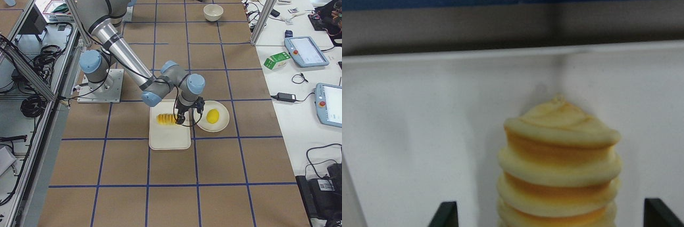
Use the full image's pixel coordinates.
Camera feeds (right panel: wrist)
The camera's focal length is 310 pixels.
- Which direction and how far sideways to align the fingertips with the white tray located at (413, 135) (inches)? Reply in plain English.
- Best guess: 3.1 inches to the left.
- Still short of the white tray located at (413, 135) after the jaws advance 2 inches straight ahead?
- No
